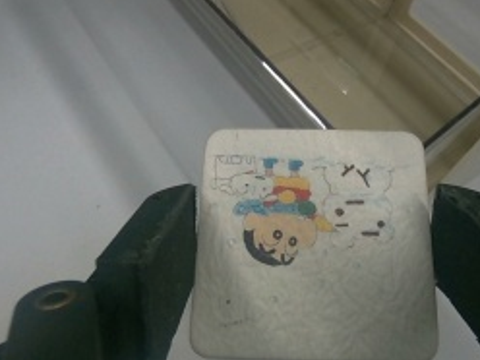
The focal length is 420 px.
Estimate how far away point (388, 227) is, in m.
0.09
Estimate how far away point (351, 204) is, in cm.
9.0
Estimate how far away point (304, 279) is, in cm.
8.5
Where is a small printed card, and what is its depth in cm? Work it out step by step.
Position in the image: (314, 291)
Edge pixels: (199, 242), (430, 248)
Apparent size = sqrt((430 - 199)^2 + (248 - 242)^2) = 231 px
True size: about 4.8 cm
Depth = focal length * true size / apparent size = 420 * 4.8 / 231 = 8.7 cm
